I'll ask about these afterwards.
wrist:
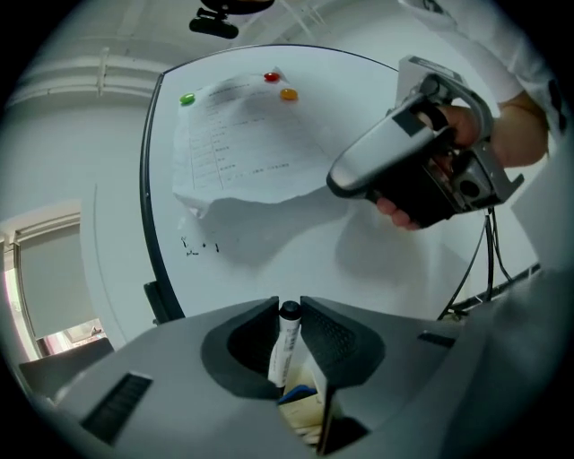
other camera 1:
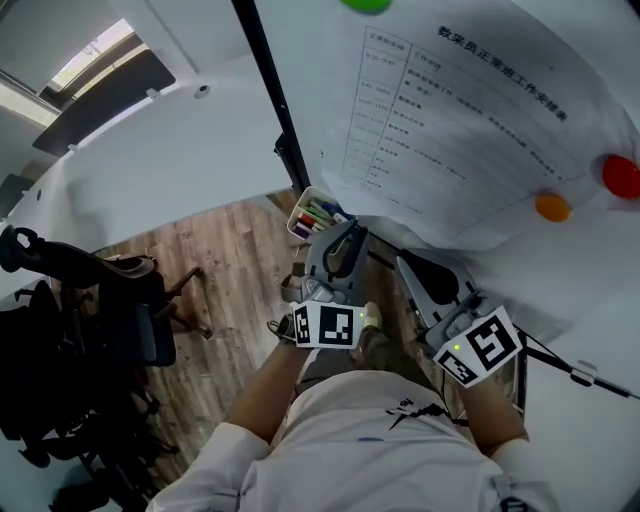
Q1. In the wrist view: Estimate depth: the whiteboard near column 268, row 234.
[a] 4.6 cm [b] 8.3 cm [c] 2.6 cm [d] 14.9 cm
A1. d

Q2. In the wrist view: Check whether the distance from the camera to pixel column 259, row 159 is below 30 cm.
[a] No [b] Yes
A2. b

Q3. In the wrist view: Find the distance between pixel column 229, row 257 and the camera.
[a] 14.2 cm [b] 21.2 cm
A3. a

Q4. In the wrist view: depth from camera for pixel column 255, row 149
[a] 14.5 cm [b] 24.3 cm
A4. a

